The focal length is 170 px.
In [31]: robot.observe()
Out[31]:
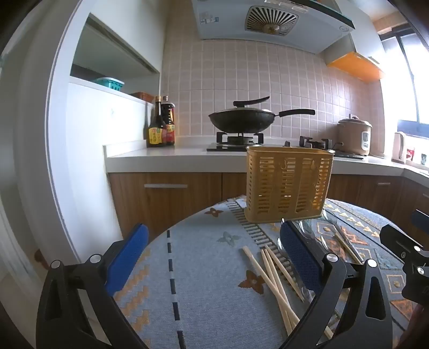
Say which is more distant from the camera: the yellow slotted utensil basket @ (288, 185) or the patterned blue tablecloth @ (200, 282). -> the yellow slotted utensil basket
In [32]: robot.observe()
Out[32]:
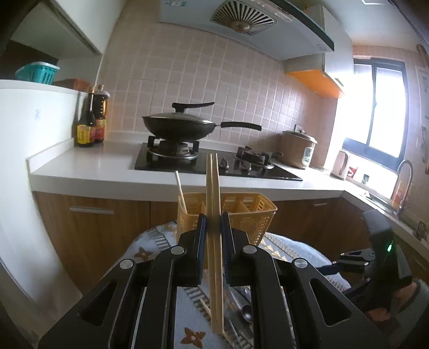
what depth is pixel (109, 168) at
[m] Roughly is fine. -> 0.40m
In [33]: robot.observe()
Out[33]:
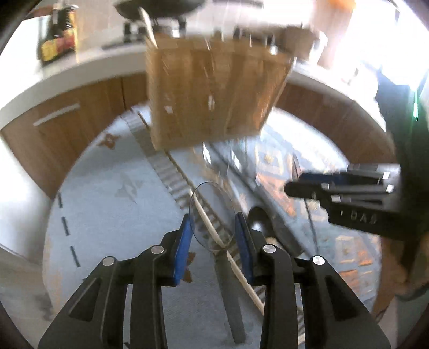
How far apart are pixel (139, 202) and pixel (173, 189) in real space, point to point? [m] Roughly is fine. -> 0.04m
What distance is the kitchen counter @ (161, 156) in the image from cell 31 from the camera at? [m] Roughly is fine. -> 0.47m
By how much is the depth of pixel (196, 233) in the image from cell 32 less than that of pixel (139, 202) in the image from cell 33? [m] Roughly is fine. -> 0.08m
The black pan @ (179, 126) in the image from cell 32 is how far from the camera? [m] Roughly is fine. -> 0.55m
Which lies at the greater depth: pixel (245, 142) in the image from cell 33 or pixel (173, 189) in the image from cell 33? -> pixel (245, 142) in the image from cell 33
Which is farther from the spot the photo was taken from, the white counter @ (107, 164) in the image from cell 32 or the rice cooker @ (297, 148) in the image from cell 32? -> the rice cooker
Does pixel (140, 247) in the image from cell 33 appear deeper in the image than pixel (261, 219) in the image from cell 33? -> no
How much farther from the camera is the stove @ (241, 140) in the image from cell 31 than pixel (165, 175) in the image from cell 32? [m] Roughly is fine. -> 0.26m
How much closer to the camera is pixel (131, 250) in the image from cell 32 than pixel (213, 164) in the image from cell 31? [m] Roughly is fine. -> 0.17m
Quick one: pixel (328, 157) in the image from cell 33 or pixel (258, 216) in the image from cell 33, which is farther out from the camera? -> pixel (328, 157) in the image from cell 33
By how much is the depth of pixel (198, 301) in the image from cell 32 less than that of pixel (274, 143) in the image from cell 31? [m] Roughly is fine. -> 0.78m
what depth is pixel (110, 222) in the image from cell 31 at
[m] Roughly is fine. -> 0.50m
